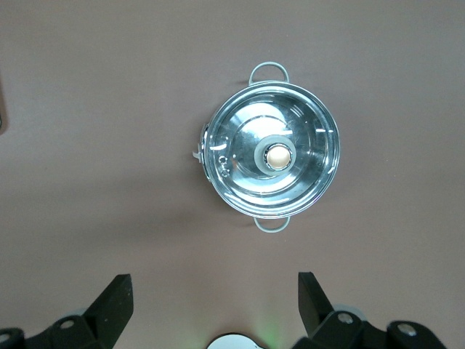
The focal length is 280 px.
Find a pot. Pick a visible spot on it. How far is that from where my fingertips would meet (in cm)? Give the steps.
Where the fingertips would meet: at (215, 278), depth: about 16.4 cm
Pot: at (267, 153), depth: about 44.1 cm
Forward = object depth - fingertip depth = 44.1 - 16.4 = 27.7 cm
Right of the fingertips: about 6.2 cm
Down from the fingertips: about -9.5 cm
Straight-line distance = sqrt(forward^2 + right^2 + down^2) = sqrt(27.7^2 + 6.2^2 + (-9.5)^2) = 29.9 cm
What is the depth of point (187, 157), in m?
0.621
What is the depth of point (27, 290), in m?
0.660
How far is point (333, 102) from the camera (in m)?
0.612
